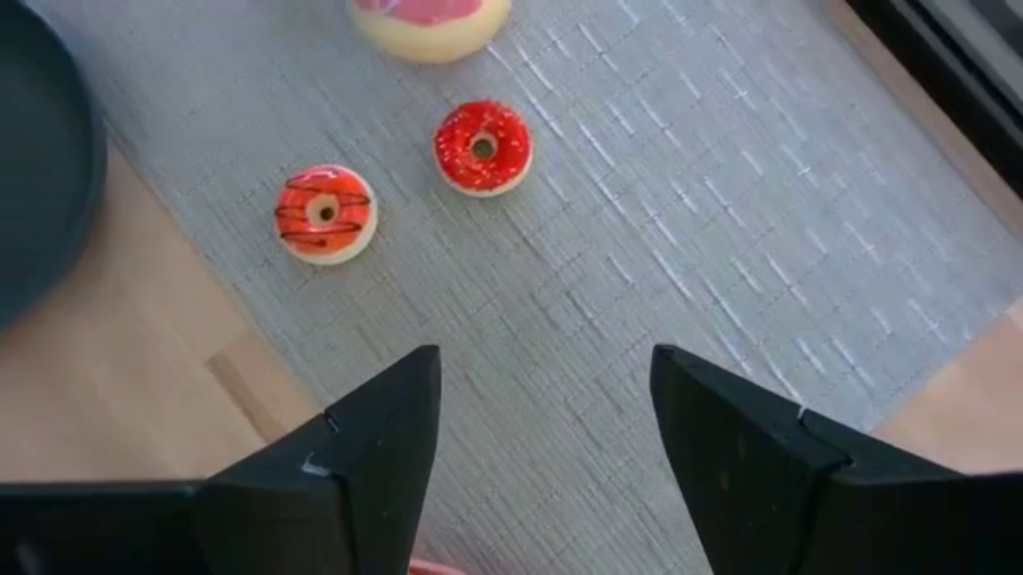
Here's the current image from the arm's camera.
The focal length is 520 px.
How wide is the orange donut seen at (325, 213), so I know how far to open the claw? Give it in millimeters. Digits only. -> 47
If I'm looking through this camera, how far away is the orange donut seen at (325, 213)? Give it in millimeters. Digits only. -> 270
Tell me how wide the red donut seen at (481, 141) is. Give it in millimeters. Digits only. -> 48
